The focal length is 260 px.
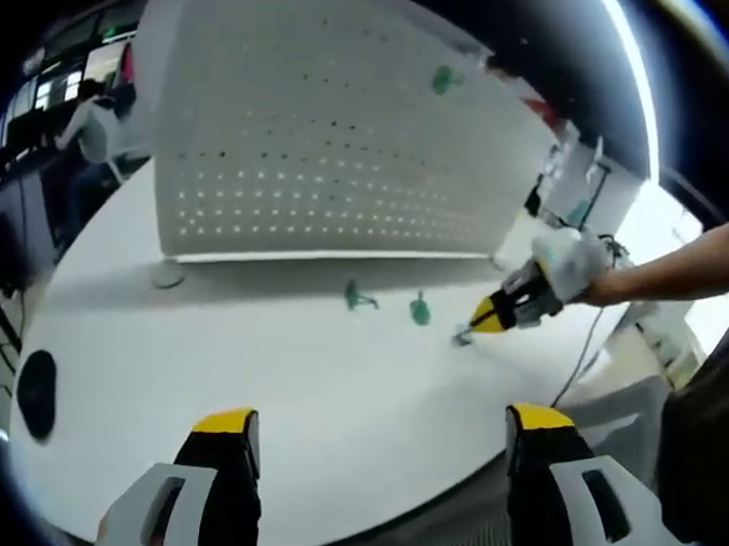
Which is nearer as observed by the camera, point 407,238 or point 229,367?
point 229,367

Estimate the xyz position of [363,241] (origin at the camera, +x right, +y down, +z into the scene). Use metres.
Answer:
(-0.001, -0.051, 0.434)

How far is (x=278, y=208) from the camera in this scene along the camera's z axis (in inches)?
13.21

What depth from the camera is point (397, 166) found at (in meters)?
0.367

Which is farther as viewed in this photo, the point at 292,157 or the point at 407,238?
the point at 407,238

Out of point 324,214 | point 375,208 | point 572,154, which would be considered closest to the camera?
point 324,214

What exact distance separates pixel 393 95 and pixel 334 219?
0.199m

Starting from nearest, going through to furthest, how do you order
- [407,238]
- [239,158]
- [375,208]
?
[239,158]
[375,208]
[407,238]

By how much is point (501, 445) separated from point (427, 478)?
0.340ft

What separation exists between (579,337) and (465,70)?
1.957 ft

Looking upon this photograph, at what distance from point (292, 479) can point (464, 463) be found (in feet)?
0.536

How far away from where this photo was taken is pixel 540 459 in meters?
0.056

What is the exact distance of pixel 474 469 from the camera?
192mm

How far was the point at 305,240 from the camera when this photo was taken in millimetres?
387

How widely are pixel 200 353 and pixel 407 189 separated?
363 millimetres

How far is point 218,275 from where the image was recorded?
31.8 centimetres

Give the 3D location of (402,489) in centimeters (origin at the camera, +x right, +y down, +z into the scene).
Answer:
(3.0, 18.4, 16.8)

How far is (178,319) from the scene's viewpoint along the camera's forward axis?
243 millimetres

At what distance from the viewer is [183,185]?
10.04 inches

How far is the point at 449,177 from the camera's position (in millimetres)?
415

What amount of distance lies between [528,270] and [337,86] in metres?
0.327

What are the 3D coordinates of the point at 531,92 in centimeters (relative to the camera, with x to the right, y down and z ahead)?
(252.3, -287.4, 276.6)

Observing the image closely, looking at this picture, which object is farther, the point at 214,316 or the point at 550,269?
the point at 214,316
